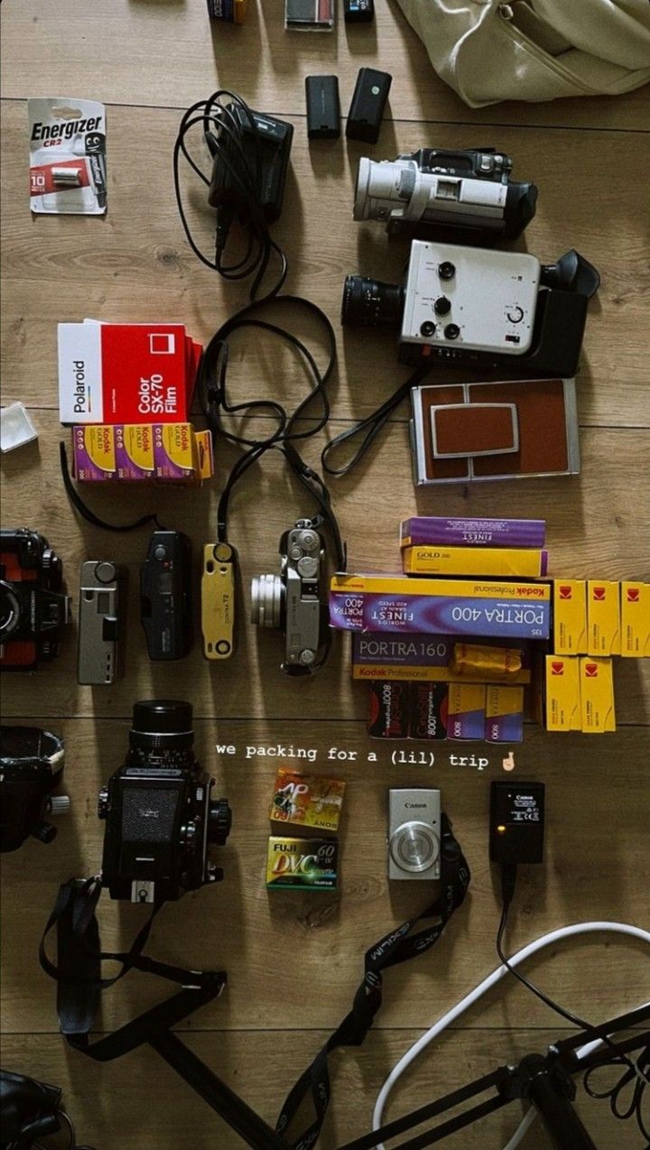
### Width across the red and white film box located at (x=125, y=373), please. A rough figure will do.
133mm.

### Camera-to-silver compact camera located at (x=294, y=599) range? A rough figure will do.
896mm.

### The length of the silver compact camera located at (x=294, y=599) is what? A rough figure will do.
148mm.

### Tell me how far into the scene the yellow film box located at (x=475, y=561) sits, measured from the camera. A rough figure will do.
907mm.

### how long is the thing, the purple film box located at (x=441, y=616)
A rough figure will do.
213mm.

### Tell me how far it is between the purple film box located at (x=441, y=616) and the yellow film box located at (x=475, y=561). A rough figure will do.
64mm.

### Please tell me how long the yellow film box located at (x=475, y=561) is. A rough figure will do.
141mm.

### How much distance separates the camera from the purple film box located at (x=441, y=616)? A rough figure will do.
897mm.

